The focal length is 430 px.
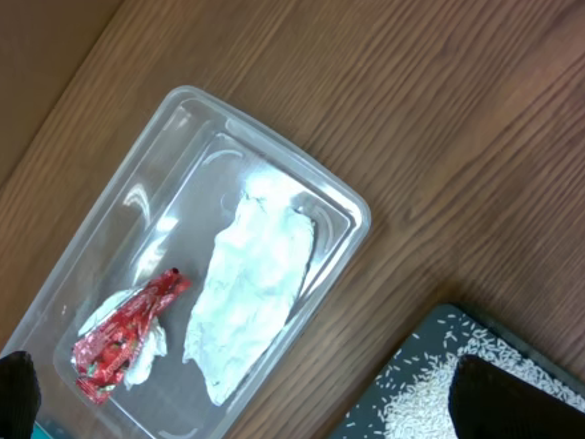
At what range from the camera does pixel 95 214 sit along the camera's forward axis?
343 mm

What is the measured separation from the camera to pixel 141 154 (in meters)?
0.348

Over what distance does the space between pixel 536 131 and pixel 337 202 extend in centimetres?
17.5

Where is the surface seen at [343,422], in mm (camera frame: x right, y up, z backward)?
(45, -182, -394)

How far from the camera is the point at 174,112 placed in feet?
1.114

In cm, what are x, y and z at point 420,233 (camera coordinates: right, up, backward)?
(11.2, -1.2, -39.6)

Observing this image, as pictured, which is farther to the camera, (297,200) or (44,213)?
(44,213)

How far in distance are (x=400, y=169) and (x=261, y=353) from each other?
0.207 m

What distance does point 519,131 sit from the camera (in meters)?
0.389

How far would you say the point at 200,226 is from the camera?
42.6 centimetres

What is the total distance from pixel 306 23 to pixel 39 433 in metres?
0.513

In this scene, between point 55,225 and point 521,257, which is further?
point 55,225

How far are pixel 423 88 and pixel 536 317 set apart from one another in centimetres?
21.7

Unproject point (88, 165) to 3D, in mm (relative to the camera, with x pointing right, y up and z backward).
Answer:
(-224, 59, -451)

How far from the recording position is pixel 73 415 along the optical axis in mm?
435

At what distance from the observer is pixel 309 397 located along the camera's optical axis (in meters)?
0.403

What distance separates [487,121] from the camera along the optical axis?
1.289 feet

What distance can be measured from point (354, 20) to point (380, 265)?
0.755 ft

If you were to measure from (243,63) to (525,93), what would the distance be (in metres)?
0.254

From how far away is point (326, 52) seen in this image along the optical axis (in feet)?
1.369

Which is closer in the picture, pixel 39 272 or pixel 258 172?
pixel 258 172
